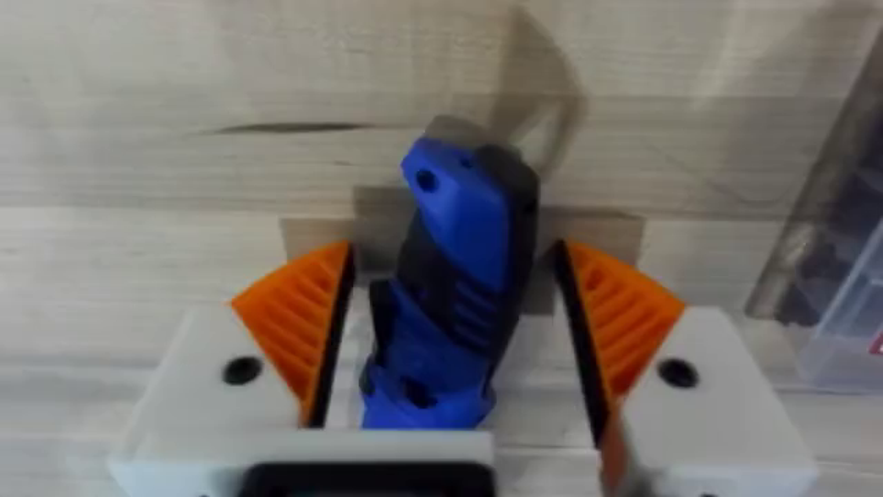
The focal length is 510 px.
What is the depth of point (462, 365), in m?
0.182
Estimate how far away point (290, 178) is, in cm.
18.8
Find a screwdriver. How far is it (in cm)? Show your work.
Pixel: (449, 298)
Edges: (395, 270), (523, 294)
Apparent size = √((523 - 395)² + (294 - 270)²) = 130 px
Physical size ≈ 4.4 cm
Depth = focal length × physical size / apparent size = 510 × 4.4 / 130 = 17.3 cm
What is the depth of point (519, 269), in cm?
16.3
